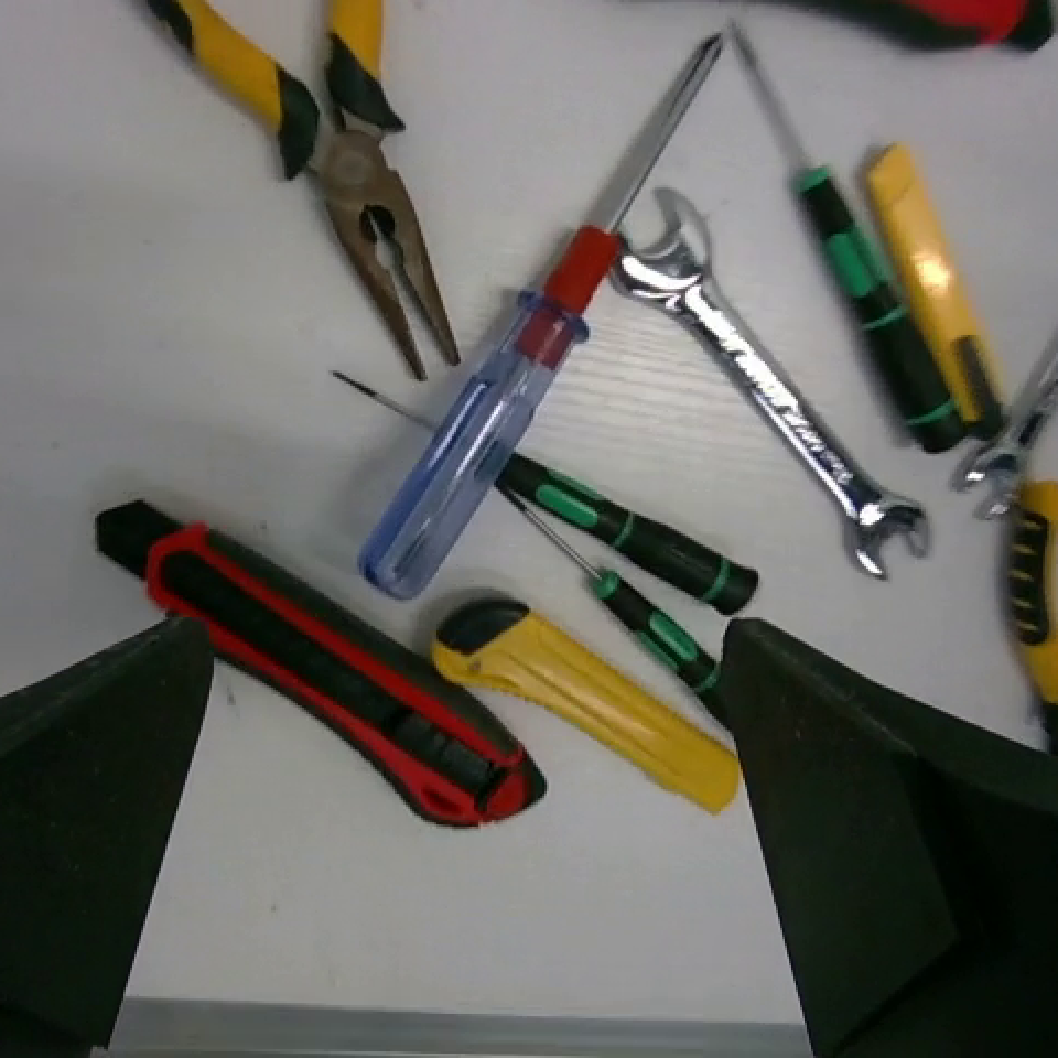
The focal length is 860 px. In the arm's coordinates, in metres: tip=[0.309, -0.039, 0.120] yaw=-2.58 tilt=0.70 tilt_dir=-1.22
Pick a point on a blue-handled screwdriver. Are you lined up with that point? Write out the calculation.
Blue-handled screwdriver: at (459, 452)
Where the gripper would land if lowered straight down: (416, 528)
Error right in the image ≈ 0.013 m
Error up in the image ≈ 0.021 m
Image right, in the arm's axes = (cos(yaw), sin(yaw)) = (cos(-2.58), sin(-2.58)) = (-0.846, -0.533)
Image up, in the arm's axes = (-sin(yaw), cos(yaw)) = (0.533, -0.846)
Move = error right * image right + error up * image up = 0.013 * (-0.846, -0.533) + 0.021 * (0.533, -0.846) = (0.000, -0.025) m
Goal = tip + move = (0.309, -0.039) + (0.000, -0.025) = (0.309, -0.064) m
Distance to move = sqrt(0.000^2 + (-0.025)^2) = 0.025 m
Lined up (within 0.02 m)? 0.025 >= 0.02, so no
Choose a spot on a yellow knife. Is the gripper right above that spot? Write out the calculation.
Yellow knife: at (591, 706)
Where the gripper would land if lowered straight down: (416, 528)
Error right in the image ≈ 0.055 m
Error up in the image ≈ -0.062 m
Image right, in the arm's axes = (cos(yaw), sin(yaw)) = (cos(-2.58), sin(-2.58)) = (-0.846, -0.533)
Image up, in the arm's axes = (-sin(yaw), cos(yaw)) = (0.533, -0.846)
Move = error right * image right + error up * image up = 0.055 * (-0.846, -0.533) + (-0.062) * (0.533, -0.846) = (-0.080, 0.023) m
Goal = tip + move = (0.309, -0.039) + (-0.080, 0.023) = (0.229, -0.016) m
Distance to move = sqrt((-0.080)^2 + 0.023^2) = 0.083 m
Lined up (within 0.02 m)? 0.083 >= 0.02, so no
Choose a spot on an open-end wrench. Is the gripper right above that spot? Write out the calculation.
Open-end wrench: at (768, 386)
Where the gripper would land if lowered straight down: (416, 528)
Error right in the image ≈ 0.112 m
Error up in the image ≈ 0.038 m
Image right, in the arm's axes = (cos(yaw), sin(yaw)) = (cos(-2.58), sin(-2.58)) = (-0.846, -0.533)
Image up, in the arm's axes = (-sin(yaw), cos(yaw)) = (0.533, -0.846)
Move = error right * image right + error up * image up = 0.112 * (-0.846, -0.533) + 0.038 * (0.533, -0.846) = (-0.074, -0.092) m
Goal = tip + move = (0.309, -0.039) + (-0.074, -0.092) = (0.235, -0.131) m
Distance to move = sqrt((-0.074)^2 + (-0.092)^2) = 0.118 m
Lined up (within 0.02 m)? 0.118 >= 0.02, so no
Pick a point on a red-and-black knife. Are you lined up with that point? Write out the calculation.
Red-and-black knife: at (318, 695)
Where the gripper would land if lowered straight down: (416, 528)
Error right in the image ≈ -0.030 m
Error up in the image ≈ -0.051 m
Image right, in the arm's axes = (cos(yaw), sin(yaw)) = (cos(-2.58), sin(-2.58)) = (-0.846, -0.533)
Image up, in the arm's axes = (-sin(yaw), cos(yaw)) = (0.533, -0.846)
Move = error right * image right + error up * image up = -0.030 * (-0.846, -0.533) + (-0.051) * (0.533, -0.846) = (-0.002, 0.059) m
Goal = tip + move = (0.309, -0.039) + (-0.002, 0.059) = (0.307, 0.020) m
Distance to move = sqrt((-0.002)^2 + 0.059^2) = 0.059 m
Lined up (within 0.02 m)? 0.059 >= 0.02, so no
